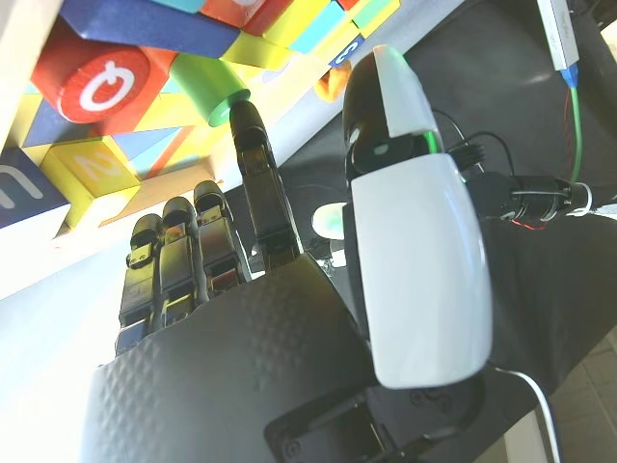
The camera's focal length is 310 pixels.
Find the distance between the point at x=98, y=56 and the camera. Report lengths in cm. 7.0 cm
